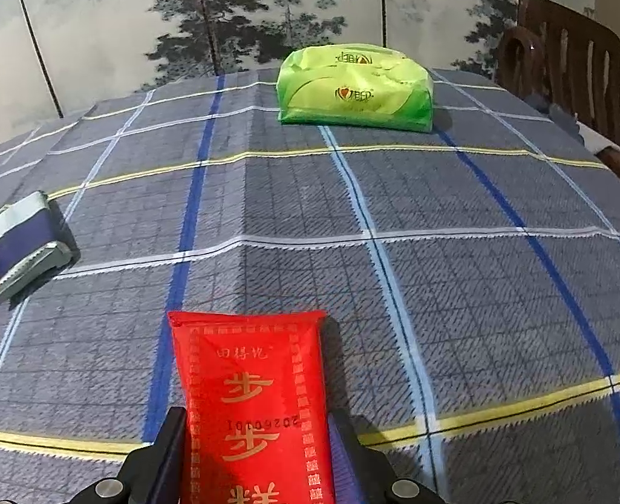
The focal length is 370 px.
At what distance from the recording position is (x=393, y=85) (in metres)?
0.292

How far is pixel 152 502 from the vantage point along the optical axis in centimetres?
5.9

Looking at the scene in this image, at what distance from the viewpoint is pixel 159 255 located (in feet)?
0.645

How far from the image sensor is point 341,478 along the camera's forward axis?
8.2 centimetres

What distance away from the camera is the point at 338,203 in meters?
0.227

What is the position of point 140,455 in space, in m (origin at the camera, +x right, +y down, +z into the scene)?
(-0.041, 0.049, 0.074)

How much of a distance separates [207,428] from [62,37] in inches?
44.92

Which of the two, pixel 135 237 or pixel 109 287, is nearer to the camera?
pixel 109 287

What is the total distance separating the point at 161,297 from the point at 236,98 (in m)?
0.305

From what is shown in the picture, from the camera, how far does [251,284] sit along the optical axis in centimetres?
17.6

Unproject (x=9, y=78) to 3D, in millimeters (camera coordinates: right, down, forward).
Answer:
(-853, -591, 767)

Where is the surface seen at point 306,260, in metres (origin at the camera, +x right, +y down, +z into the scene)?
(-0.002, 0.004, 0.189)

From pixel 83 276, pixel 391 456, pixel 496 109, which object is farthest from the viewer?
pixel 496 109

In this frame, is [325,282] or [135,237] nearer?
[325,282]

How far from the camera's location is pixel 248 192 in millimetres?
240

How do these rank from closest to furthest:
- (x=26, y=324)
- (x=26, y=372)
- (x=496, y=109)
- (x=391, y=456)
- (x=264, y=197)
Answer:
1. (x=391, y=456)
2. (x=26, y=372)
3. (x=26, y=324)
4. (x=264, y=197)
5. (x=496, y=109)

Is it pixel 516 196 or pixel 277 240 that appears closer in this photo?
pixel 277 240

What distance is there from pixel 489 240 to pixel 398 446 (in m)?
0.136

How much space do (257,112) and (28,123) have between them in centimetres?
100.6

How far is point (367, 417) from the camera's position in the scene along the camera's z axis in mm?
125

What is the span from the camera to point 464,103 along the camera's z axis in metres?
0.396

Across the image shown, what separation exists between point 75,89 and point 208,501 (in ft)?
3.813

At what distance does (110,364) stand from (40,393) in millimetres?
40
